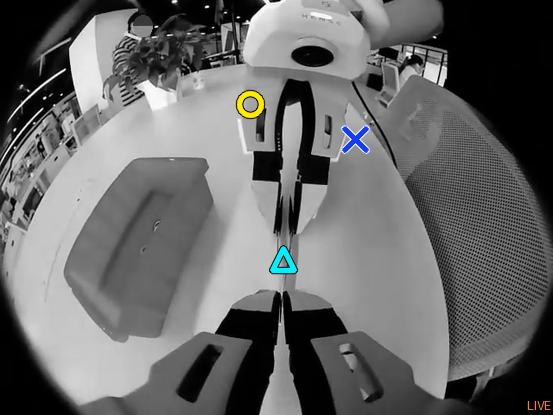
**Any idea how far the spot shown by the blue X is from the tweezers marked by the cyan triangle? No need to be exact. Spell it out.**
Twenty-four centimetres

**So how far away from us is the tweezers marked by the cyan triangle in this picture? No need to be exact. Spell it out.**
Fifteen centimetres

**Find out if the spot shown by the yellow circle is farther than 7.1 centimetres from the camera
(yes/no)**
Yes

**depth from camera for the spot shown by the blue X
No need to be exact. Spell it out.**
Twenty-eight centimetres

